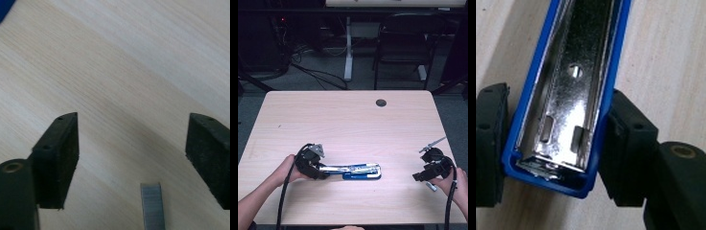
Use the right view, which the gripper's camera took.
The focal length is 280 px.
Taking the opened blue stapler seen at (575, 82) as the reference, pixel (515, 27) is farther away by 4 centimetres.
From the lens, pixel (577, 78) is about 8 centimetres away.
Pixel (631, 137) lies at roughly 8 centimetres from the camera.
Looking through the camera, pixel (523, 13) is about 12 centimetres away.
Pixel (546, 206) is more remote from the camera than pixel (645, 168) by 3 centimetres.
